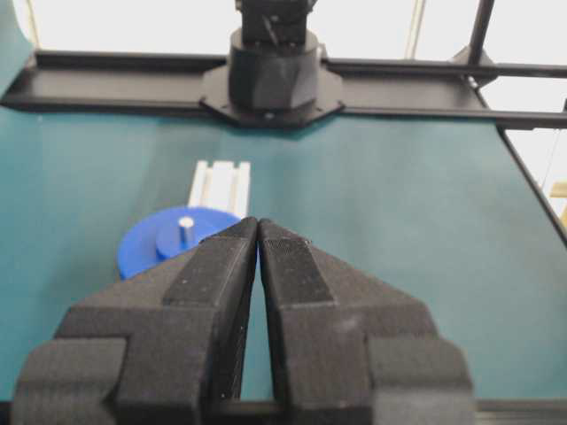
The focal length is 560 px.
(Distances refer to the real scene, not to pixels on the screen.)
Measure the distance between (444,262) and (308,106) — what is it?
314 millimetres

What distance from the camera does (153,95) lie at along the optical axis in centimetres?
80.9

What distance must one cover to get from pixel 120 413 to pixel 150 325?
0.017m

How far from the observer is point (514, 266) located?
548 millimetres

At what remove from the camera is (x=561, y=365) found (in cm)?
44.4

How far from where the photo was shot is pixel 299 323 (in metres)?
0.092

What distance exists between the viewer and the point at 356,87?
34.58 inches

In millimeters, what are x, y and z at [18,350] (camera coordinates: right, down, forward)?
(-198, 110, 436)

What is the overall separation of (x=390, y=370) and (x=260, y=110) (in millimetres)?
686

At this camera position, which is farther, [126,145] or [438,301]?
[126,145]

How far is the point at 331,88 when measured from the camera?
82.2 centimetres

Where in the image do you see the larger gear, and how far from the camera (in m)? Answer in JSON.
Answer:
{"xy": [164, 249], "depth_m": 0.466}

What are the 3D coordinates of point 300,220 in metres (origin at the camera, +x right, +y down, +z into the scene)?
(0.029, 0.012, 0.593)

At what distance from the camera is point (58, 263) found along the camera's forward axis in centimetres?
52.6

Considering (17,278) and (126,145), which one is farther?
(126,145)

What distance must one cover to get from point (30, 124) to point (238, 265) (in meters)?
0.733

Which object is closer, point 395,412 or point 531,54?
point 395,412

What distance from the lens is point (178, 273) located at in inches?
4.42
